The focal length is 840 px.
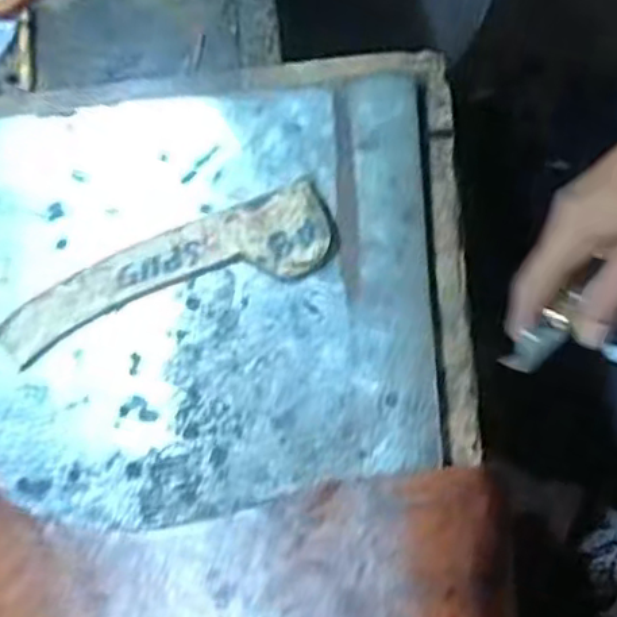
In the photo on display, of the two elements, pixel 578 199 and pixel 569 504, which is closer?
pixel 578 199

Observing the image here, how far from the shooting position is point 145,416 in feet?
1.726

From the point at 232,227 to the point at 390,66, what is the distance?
5.63 inches

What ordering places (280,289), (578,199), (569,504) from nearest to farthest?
(578,199)
(280,289)
(569,504)

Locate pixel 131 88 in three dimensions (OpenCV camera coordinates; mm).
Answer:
(-111, -141, 582)

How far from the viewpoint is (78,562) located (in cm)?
51.1

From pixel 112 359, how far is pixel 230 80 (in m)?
0.192

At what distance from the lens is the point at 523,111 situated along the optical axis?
153.5cm

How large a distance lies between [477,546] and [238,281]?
0.215 meters

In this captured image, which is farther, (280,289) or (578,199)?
(280,289)

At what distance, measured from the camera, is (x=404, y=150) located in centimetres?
52.4

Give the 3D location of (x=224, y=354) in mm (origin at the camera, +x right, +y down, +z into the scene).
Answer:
(-49, 29, 526)

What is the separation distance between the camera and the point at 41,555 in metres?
0.516

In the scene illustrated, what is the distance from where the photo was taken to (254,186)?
540 millimetres

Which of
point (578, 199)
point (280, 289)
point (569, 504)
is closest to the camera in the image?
point (578, 199)

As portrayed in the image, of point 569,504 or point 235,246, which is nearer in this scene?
point 235,246

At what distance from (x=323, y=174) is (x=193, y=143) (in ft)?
0.293

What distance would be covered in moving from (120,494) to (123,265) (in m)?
0.141

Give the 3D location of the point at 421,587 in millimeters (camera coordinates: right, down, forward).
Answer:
(65, 160, 467)

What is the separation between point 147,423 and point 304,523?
0.114 meters

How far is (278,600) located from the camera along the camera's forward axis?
0.485 meters

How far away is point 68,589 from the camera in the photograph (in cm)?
50.8

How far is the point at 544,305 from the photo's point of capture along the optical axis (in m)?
0.448
